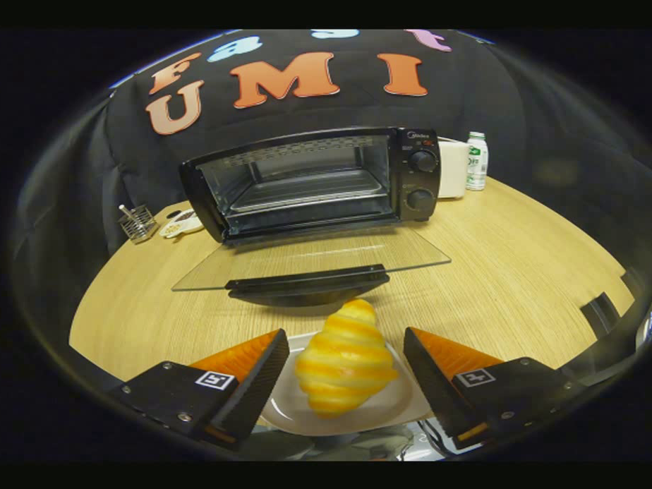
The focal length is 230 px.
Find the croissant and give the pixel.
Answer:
[346,365]

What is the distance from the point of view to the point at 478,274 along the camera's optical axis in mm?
240

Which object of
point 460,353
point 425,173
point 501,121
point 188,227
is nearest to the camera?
point 460,353

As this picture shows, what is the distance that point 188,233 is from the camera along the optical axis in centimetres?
50.5

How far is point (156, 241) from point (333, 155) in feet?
1.720

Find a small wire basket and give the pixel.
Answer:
(137, 223)

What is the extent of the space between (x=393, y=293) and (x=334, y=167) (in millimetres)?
385

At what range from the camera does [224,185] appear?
36.1 centimetres

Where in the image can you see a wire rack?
[305,189]

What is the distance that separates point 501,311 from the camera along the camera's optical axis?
18.2 cm

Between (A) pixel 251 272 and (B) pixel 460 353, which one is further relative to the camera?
(A) pixel 251 272

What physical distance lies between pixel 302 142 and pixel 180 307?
0.298 meters

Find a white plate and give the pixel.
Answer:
(383,408)

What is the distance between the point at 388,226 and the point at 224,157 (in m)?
0.285

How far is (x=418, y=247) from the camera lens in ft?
1.011

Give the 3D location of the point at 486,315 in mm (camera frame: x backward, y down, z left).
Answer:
(-183, 83, -163)

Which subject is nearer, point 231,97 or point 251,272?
point 251,272

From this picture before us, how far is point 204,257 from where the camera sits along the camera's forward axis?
0.375 m

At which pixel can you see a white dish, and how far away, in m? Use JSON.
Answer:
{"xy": [181, 223], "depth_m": 0.542}

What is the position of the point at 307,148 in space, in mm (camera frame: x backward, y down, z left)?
(-293, -152, 28)

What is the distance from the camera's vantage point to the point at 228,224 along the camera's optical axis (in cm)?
35.9

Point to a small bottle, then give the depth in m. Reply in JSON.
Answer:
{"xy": [477, 161], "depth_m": 0.460}

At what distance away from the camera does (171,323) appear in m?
0.231
